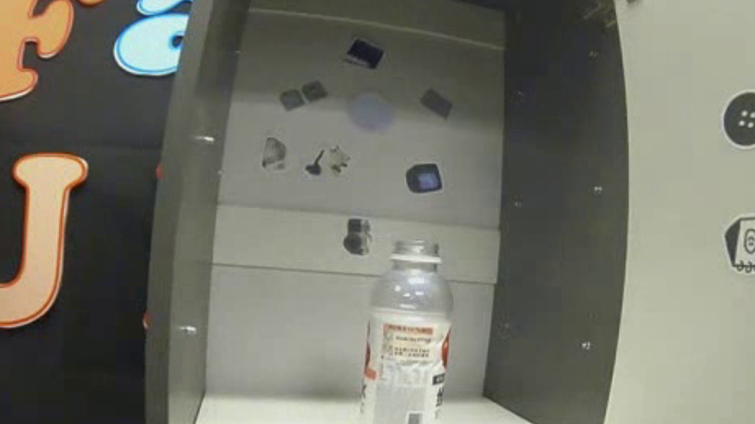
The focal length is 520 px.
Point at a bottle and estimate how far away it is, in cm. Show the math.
Position in the image: (413, 295)
Opposite edges: (366, 353), (446, 360)
Size in pixels = sqrt((446 - 366)^2 + (360 - 353)^2) = 80 px
True size ≈ 5.9 cm
Depth = focal length * true size / size in pixels = 520 * 5.9 / 80 = 38.4 cm
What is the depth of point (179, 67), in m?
0.289
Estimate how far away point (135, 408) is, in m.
0.713
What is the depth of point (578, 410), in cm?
43.0
